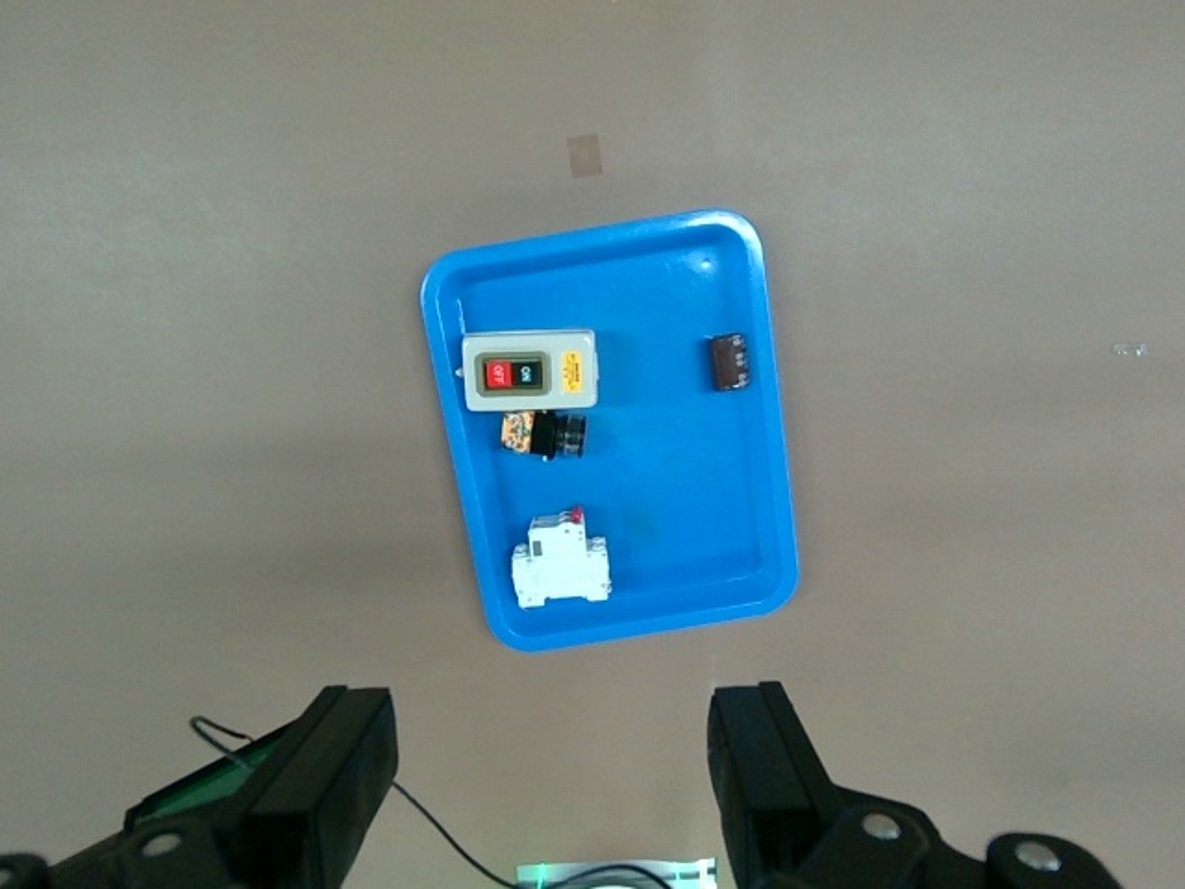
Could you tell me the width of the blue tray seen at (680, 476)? Around 26.2 cm, I'd say.
